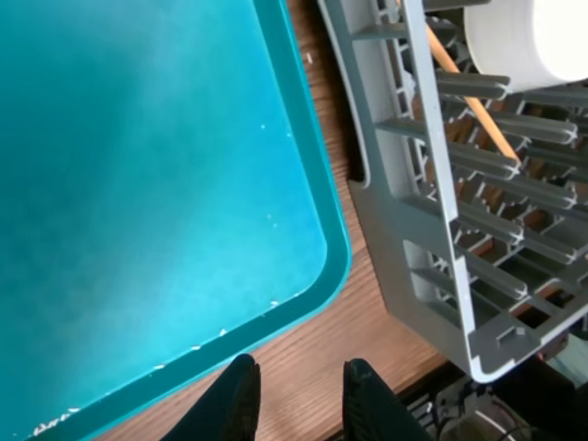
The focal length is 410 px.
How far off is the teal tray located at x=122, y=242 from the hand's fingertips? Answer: About 204 mm from the teal tray located at x=122, y=242.
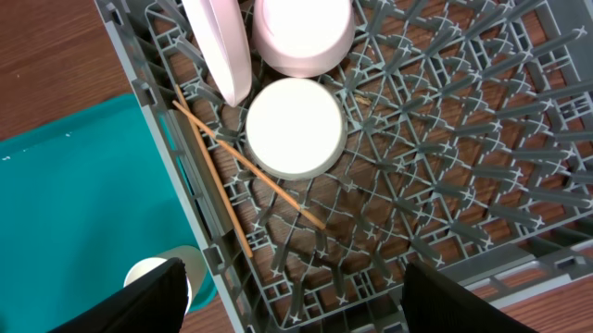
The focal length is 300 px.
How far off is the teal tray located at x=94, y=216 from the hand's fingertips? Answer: About 427 mm from the teal tray located at x=94, y=216.
